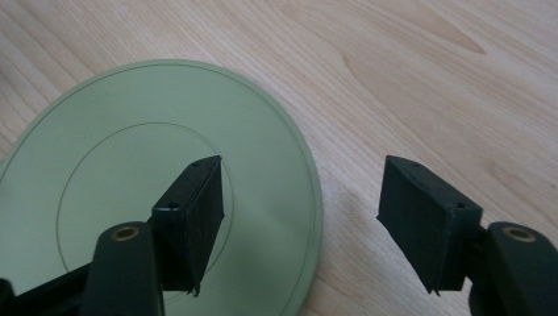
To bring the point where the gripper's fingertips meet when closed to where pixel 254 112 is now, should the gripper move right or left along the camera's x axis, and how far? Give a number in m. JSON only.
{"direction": "left", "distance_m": 0.021}

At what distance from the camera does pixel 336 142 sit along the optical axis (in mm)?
148

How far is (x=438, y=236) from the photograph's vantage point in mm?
69

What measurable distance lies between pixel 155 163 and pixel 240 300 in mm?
74

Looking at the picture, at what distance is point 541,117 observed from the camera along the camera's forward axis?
14.4 cm

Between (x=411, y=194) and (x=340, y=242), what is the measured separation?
6.2 centimetres

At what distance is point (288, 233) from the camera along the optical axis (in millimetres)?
126

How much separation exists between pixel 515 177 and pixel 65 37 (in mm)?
266

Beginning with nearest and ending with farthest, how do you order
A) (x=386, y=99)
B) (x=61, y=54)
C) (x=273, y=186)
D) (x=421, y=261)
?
(x=421, y=261), (x=273, y=186), (x=386, y=99), (x=61, y=54)

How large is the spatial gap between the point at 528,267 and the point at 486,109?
0.397 ft

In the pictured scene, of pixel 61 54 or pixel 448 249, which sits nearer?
pixel 448 249

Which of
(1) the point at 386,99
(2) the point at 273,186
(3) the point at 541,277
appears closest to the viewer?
(3) the point at 541,277

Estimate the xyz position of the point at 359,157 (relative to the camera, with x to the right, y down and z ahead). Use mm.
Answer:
(41, 0, 145)

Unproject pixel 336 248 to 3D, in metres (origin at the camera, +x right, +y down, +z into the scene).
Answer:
(0.027, 0.043, 0.134)

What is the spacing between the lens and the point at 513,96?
148mm

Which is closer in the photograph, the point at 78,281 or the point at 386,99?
the point at 78,281

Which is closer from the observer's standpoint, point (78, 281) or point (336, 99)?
point (78, 281)

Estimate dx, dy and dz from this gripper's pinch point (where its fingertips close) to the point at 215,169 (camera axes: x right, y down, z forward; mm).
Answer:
(-29, -3, -21)

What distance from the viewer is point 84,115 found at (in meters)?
0.147

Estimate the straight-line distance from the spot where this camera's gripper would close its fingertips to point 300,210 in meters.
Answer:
0.024

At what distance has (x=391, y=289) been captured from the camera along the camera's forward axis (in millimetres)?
128

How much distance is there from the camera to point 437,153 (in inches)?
5.63

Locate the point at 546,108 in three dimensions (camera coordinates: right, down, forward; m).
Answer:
(0.137, -0.025, 0.145)

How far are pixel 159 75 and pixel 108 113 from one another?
3.3 centimetres

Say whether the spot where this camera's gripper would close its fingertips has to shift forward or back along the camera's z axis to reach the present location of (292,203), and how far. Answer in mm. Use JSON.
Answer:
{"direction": "forward", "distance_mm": 18}

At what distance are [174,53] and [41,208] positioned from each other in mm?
106

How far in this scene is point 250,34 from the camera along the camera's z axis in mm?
169
